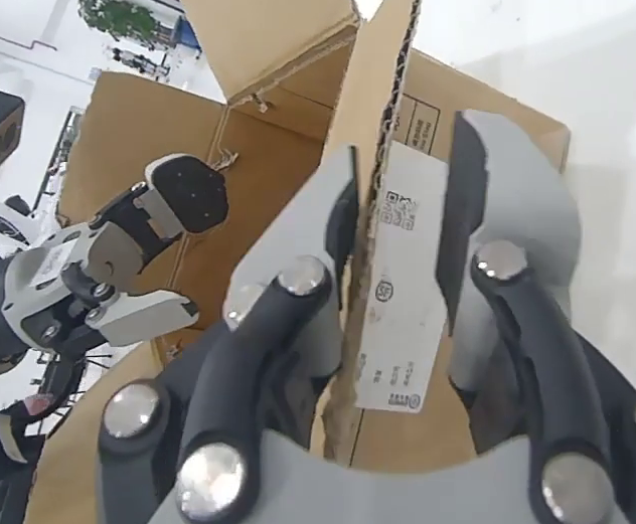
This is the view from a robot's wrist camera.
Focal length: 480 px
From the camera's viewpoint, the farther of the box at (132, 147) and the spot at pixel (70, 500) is the box at (132, 147).
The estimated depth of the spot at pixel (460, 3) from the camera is 0.411 meters.
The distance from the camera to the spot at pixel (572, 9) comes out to 0.283 meters.
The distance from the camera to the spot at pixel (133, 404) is 0.079 meters.
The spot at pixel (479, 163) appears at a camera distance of 0.099 meters.
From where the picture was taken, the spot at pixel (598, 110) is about 0.258 meters away.
